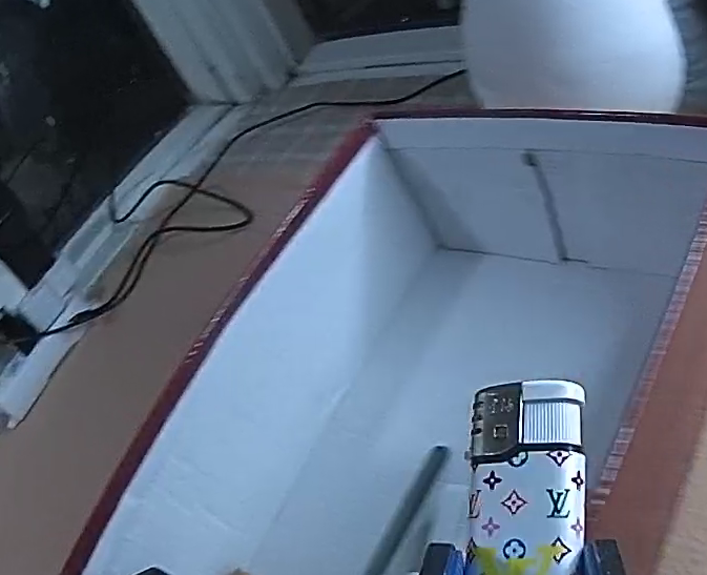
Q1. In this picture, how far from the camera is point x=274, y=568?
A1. roughly 30.4 cm

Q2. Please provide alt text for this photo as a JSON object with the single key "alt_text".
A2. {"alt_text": "A patterned lighter held upright by a gripper over an open box with a white interior, with a black cable lying near a window."}

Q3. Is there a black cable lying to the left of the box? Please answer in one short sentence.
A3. Yes, a black cable lies to the left of the box.

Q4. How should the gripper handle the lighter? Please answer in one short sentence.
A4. It should hold the lighter gently but securely by its body, without pressing the ignition button.

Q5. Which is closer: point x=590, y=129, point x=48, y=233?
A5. point x=590, y=129

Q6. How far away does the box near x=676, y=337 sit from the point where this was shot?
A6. roughly 17.8 cm

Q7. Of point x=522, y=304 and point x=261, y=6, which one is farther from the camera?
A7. point x=261, y=6

